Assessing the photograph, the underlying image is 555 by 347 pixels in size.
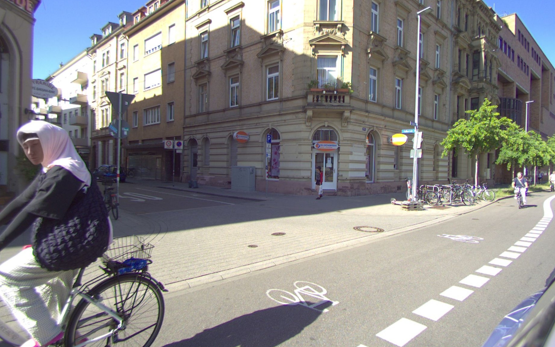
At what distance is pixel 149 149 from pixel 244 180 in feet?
45.6

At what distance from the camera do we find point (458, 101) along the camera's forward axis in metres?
25.0

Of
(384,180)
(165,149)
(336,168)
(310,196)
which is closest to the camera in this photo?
(310,196)

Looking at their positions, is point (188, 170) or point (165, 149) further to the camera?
point (165, 149)

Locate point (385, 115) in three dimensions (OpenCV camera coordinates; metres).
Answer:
(6.51, -3.34, 17.97)

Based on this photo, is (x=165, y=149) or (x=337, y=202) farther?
(x=165, y=149)

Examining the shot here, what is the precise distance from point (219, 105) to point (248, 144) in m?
4.05

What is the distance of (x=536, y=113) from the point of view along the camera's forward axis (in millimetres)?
49642

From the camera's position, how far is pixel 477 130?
1863 cm

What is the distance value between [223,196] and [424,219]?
34.8 ft

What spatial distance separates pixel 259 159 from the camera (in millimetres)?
18331

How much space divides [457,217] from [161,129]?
23484 mm

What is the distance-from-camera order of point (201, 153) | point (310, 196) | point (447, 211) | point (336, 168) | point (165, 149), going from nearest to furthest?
point (447, 211) < point (310, 196) < point (336, 168) < point (201, 153) < point (165, 149)

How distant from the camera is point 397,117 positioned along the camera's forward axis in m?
19.1

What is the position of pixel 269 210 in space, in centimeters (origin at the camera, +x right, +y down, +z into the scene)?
(-31, 131, 1107)

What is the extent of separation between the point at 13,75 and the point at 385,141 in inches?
677

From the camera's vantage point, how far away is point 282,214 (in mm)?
9956

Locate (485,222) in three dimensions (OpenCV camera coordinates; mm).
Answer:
(6406, 1459, 9252)

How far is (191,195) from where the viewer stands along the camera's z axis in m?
16.3

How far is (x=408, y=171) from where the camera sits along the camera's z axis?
20.3 meters

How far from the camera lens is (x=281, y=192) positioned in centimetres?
1695

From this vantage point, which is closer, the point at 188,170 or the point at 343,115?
the point at 343,115

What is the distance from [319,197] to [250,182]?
200 inches
